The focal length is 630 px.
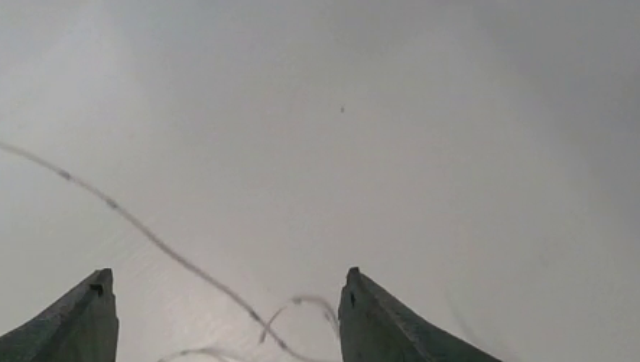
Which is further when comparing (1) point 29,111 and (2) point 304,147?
(1) point 29,111

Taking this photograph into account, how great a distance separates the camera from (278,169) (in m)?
0.262

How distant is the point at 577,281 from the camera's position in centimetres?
20.9

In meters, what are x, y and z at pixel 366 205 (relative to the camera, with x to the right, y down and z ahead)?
(0.017, 0.010, 0.244)

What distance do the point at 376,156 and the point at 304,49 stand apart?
57 millimetres

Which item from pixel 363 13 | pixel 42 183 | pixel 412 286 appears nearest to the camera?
pixel 412 286

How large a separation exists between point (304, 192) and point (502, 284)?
83 mm

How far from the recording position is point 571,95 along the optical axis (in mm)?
217

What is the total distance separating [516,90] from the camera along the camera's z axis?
0.225 meters

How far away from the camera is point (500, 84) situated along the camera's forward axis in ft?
0.747

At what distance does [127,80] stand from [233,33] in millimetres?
65

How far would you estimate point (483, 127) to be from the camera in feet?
0.749

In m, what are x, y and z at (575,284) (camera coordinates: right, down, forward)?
(0.080, 0.033, 0.209)

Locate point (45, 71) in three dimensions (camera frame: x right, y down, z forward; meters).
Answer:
(-0.155, -0.062, 0.337)

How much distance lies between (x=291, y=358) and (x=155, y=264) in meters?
0.082

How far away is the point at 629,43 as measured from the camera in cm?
21.2

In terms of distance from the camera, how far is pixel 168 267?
0.281m

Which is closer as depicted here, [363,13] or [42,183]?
[363,13]

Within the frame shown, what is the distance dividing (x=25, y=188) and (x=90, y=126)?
0.060 m

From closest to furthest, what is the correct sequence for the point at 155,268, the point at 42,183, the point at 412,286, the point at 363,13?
the point at 412,286 < the point at 363,13 < the point at 155,268 < the point at 42,183

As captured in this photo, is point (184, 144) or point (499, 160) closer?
point (499, 160)

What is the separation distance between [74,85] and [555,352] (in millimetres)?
261

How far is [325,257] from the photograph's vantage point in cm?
24.8
